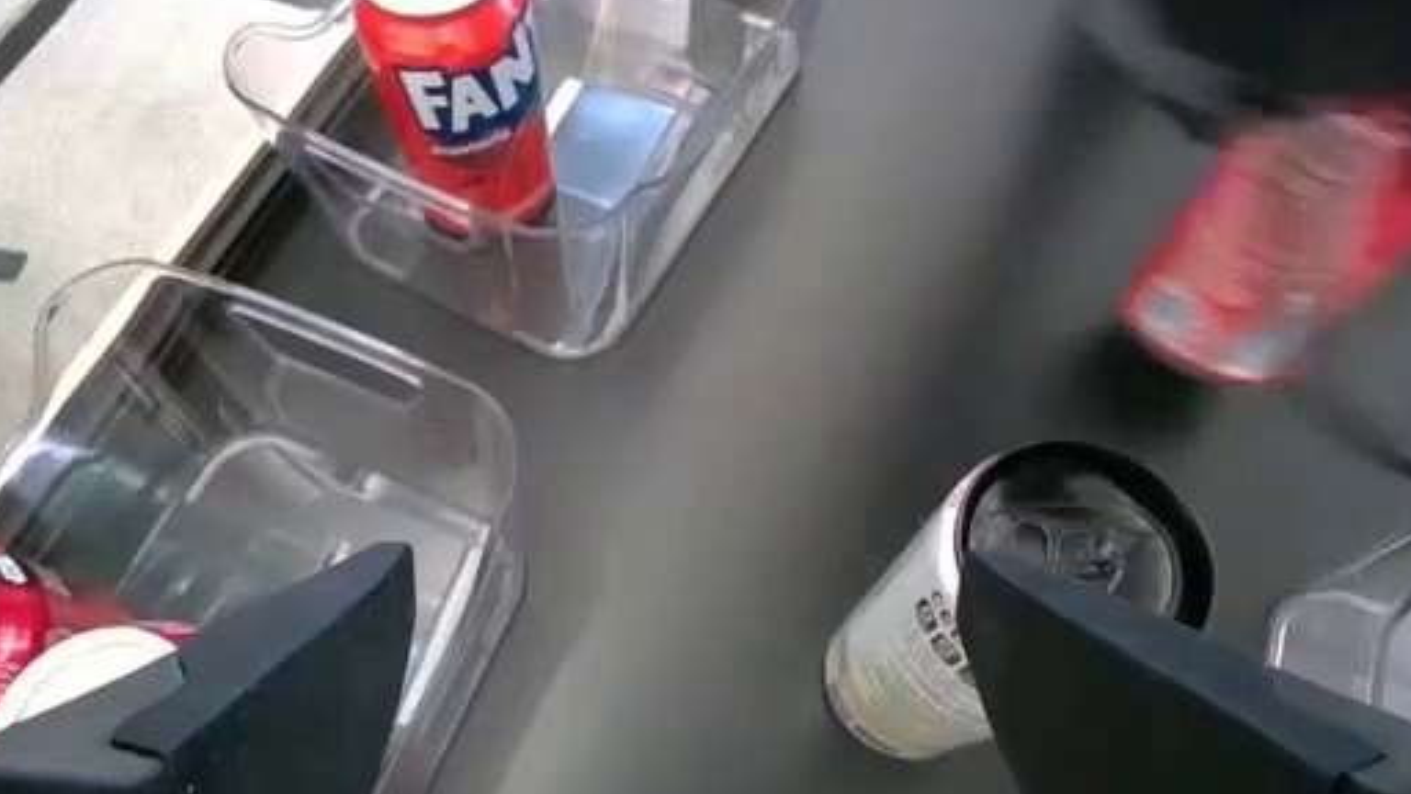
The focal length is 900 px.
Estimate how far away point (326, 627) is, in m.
0.08
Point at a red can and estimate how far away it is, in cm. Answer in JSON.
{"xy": [445, 26], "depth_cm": 31.1}
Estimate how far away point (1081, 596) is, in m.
0.09
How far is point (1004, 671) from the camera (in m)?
0.10
